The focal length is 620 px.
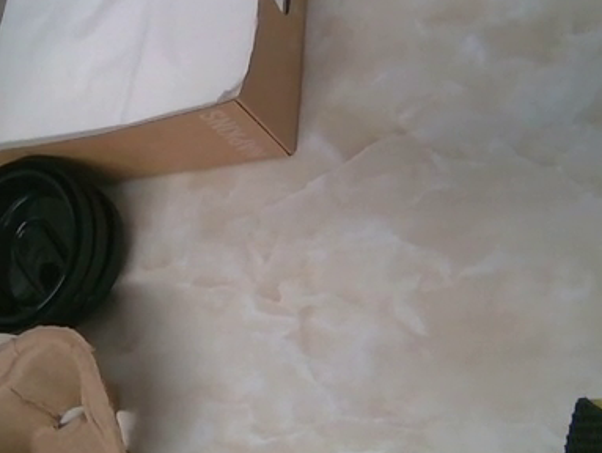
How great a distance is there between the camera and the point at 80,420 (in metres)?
0.310

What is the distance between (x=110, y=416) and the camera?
0.840 feet

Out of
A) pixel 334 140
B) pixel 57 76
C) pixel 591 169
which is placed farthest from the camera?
pixel 57 76

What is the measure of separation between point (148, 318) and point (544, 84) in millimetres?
221

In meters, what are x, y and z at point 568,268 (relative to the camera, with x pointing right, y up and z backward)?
(0.103, -0.016, -0.246)

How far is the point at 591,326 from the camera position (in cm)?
23.6

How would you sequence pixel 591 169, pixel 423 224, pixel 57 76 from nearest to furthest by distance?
pixel 591 169 → pixel 423 224 → pixel 57 76

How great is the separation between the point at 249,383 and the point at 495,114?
0.164 m

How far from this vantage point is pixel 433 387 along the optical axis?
0.252 m

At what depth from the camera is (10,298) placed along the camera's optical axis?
1.078 ft

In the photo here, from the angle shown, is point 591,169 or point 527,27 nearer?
point 591,169

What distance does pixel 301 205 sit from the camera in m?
0.304

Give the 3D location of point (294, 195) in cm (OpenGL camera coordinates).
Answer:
(-0.3, 1.5, -30.7)

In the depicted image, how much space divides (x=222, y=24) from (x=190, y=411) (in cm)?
18.7

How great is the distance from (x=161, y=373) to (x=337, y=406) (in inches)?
3.68

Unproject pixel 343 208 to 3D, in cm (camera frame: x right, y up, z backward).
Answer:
(2.0, 0.9, -29.4)

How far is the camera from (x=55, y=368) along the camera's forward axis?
11.47 inches

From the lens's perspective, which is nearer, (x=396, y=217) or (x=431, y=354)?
(x=431, y=354)

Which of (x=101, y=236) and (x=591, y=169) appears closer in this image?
(x=591, y=169)

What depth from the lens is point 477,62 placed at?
0.950 ft

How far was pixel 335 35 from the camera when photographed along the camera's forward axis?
328 millimetres

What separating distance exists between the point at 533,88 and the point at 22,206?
27.1cm

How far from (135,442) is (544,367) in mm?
189
